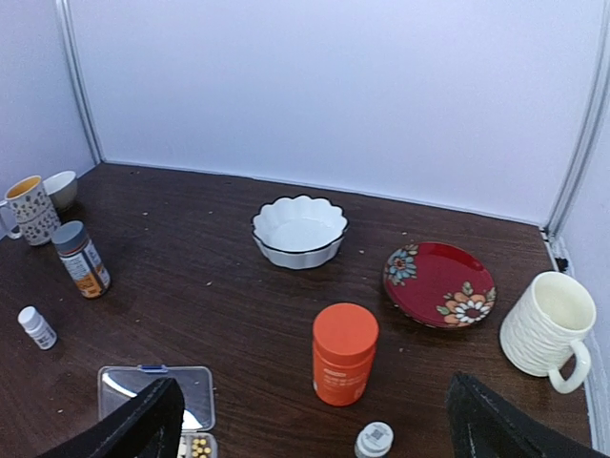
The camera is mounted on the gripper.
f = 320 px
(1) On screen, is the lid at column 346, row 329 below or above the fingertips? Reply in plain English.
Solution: In the photo, the lid at column 346, row 329 is above the fingertips.
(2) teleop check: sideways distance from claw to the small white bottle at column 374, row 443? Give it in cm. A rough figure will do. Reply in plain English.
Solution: Probably 5 centimetres to the right.
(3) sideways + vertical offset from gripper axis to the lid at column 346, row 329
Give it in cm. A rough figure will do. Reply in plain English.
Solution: The sideways and vertical offset from the gripper's axis to the lid at column 346, row 329 is 3 centimetres to the right and 8 centimetres down.
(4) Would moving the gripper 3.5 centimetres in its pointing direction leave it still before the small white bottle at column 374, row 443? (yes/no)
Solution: yes
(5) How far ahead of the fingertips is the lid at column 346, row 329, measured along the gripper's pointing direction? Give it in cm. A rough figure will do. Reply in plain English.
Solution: 13 centimetres or so.
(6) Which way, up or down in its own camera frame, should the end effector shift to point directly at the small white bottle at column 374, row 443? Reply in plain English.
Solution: It has to go down to point at the small white bottle at column 374, row 443.
